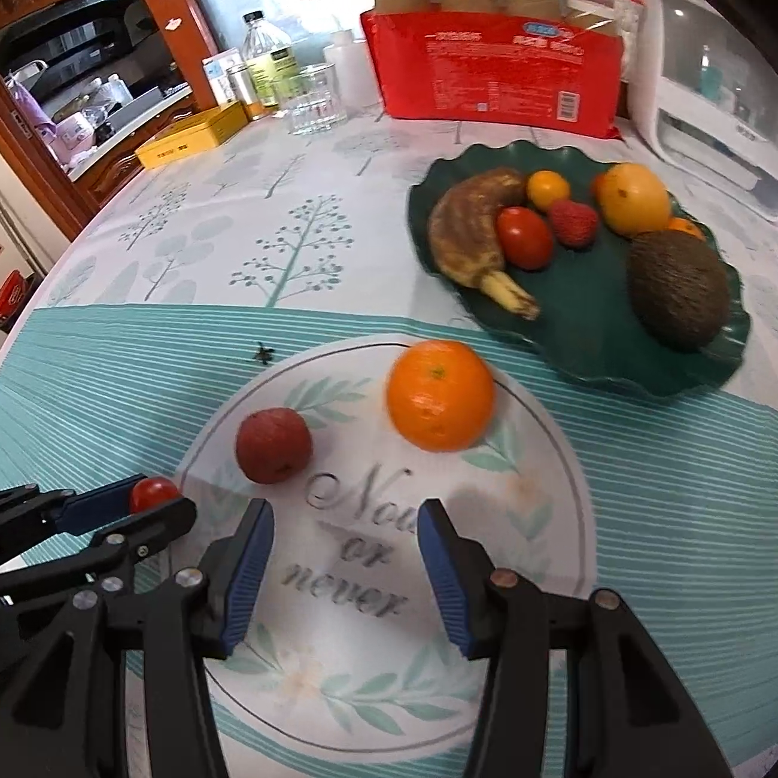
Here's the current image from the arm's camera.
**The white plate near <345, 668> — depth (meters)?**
About 0.12 meters.

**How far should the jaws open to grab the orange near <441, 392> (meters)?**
Around 0.04 meters across.

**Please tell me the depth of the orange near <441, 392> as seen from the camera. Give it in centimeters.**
Depth: 13 centimeters.

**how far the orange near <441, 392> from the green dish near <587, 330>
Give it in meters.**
Estimated: 0.10 meters.

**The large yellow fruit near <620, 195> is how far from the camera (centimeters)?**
It's roughly 15 centimeters from the lens.

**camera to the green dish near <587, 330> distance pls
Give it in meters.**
That's 0.16 meters.

